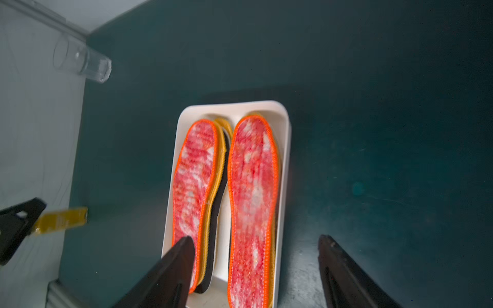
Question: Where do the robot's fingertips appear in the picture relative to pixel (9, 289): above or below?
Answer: In the picture, the robot's fingertips are above pixel (9, 289).

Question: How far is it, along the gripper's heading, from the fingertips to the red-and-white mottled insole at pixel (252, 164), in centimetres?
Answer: The red-and-white mottled insole at pixel (252, 164): 12.6 centimetres.

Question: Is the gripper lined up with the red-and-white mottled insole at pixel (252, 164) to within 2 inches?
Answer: yep

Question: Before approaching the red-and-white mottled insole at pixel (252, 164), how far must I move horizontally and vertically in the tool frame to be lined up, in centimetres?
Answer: Go 0.2 centimetres to the right and 2.3 centimetres down.

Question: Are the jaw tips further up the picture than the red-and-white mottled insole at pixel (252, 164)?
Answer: Nope.

